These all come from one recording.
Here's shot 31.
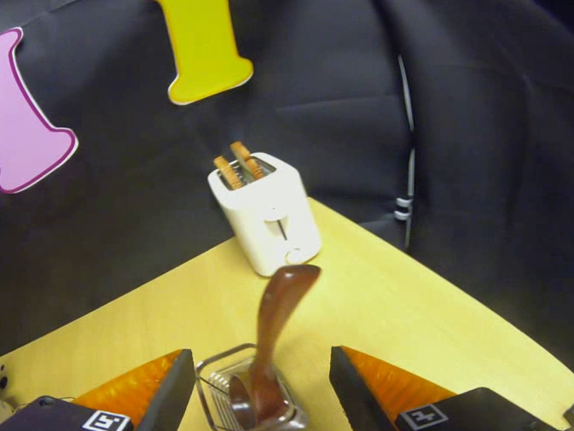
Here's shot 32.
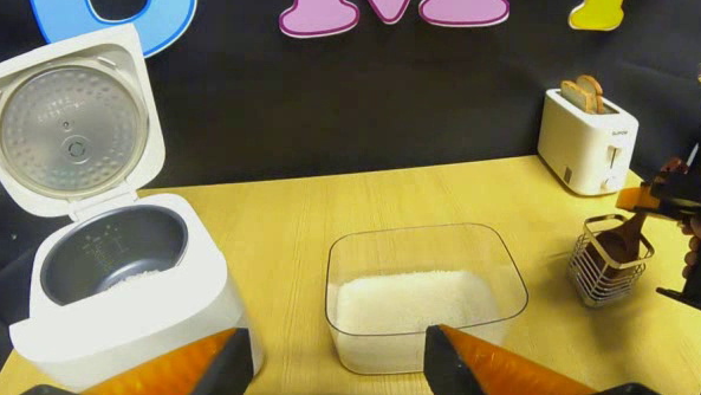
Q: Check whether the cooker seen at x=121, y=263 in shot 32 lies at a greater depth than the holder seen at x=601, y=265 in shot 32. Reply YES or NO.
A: YES
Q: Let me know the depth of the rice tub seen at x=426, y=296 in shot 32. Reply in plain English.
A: From the lens, the rice tub seen at x=426, y=296 in shot 32 is about 18.0 inches away.
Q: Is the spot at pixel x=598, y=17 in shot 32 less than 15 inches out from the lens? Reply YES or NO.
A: NO
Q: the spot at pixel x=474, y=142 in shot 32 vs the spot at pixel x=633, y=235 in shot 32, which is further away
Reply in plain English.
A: Ranking the spot at pixel x=474, y=142 in shot 32 and the spot at pixel x=633, y=235 in shot 32 by depth, the farther comes out as the spot at pixel x=474, y=142 in shot 32.
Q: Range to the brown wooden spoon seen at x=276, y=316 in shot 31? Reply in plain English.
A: The z-distance from the camera to the brown wooden spoon seen at x=276, y=316 in shot 31 is 6.2 inches.
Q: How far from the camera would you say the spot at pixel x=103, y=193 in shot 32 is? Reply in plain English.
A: Seen from the camera, the spot at pixel x=103, y=193 in shot 32 lies at a depth of 17.5 inches.
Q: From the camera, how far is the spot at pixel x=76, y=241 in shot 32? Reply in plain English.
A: The image puts the spot at pixel x=76, y=241 in shot 32 at a depth of 16.1 inches.
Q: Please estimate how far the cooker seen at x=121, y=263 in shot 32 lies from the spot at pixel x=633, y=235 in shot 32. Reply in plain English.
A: The real-world distance between the cooker seen at x=121, y=263 in shot 32 and the spot at pixel x=633, y=235 in shot 32 is approximately 26.6 inches.
